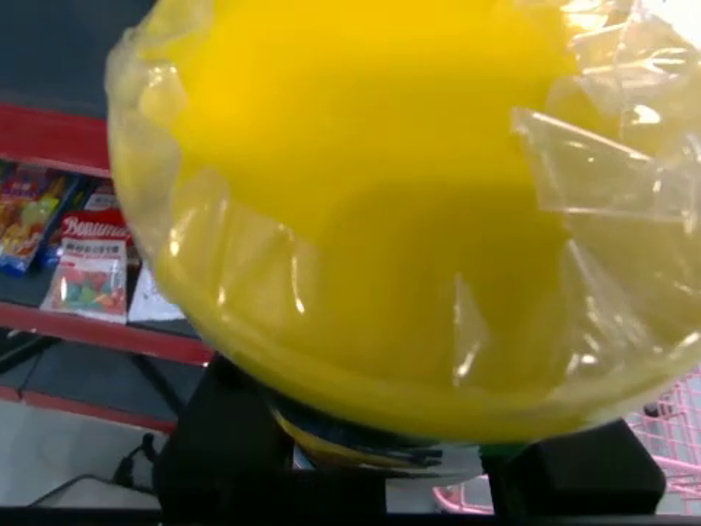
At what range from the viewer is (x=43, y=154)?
34.2 cm

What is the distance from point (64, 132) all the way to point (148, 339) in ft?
1.41

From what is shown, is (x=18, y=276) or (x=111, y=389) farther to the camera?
(x=111, y=389)

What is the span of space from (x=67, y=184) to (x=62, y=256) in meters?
0.14

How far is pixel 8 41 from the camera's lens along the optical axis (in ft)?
1.20

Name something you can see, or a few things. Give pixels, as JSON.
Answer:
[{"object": "yellow-lidded can", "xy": [430, 190]}]

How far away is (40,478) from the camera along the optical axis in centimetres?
102.4

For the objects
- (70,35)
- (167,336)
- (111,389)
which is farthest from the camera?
(111,389)

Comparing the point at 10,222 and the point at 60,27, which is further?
the point at 10,222

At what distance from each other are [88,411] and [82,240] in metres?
0.52

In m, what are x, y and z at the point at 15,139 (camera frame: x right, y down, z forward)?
(-0.242, -0.089, 0.339)

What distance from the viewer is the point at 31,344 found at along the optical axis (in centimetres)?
104.8

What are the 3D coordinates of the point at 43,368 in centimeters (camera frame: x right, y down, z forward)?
(-68.9, 23.8, 105.0)

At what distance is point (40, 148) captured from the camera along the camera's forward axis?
34.0 centimetres

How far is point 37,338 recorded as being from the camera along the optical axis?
3.445 ft

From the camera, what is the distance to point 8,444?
1.05m

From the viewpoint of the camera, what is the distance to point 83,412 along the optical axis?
3.422 feet

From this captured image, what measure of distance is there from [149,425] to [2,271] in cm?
47.6
